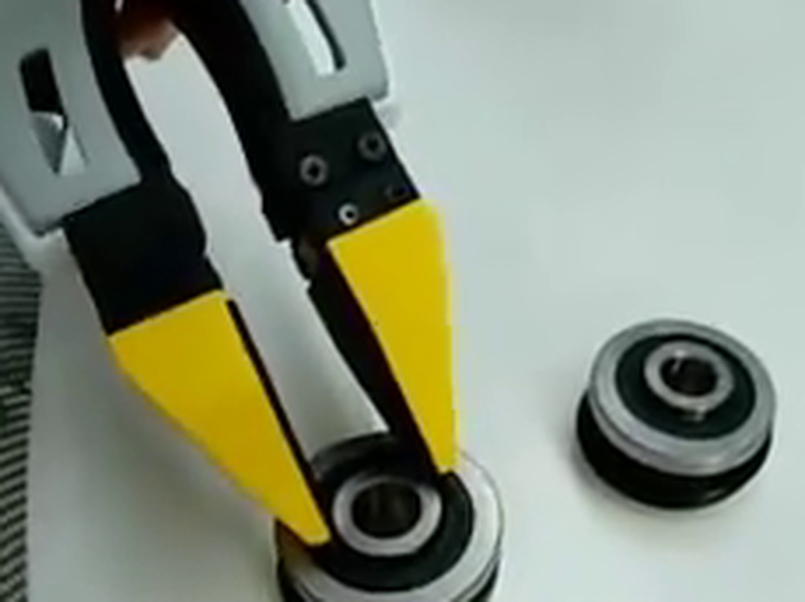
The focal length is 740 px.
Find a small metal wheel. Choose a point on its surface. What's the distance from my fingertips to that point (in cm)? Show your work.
Where the fingertips would meet: pixel (460, 599), depth ~ 12.5 cm
Small metal wheel: pixel (411, 561), depth ~ 12.2 cm
Forward = object depth - fingertip depth = 12.2 - 12.5 = -0.3 cm
Right of the fingertips ~ -0.9 cm
Down from the fingertips ~ -0.9 cm
Total distance = sqrt(forward**2 + right**2 + down**2) = sqrt((-0.3)**2 + (-0.9)**2 + (-0.9)**2) = 1.3 cm
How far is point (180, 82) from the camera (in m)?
0.321
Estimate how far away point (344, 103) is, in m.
0.132
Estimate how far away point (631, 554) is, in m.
0.139
